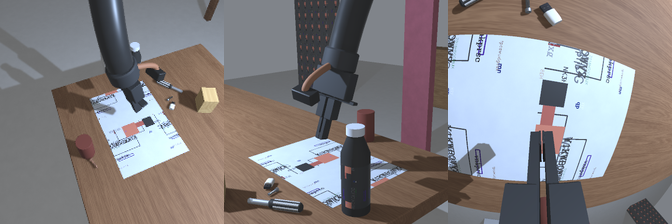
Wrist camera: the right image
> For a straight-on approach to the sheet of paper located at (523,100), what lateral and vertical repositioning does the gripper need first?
Left 2.1 cm, up 0.7 cm
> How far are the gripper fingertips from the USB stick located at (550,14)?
14.0 cm
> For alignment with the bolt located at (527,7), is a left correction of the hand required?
Yes
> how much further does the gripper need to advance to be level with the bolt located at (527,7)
8.8 cm
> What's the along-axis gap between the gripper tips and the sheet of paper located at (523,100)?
6.4 cm
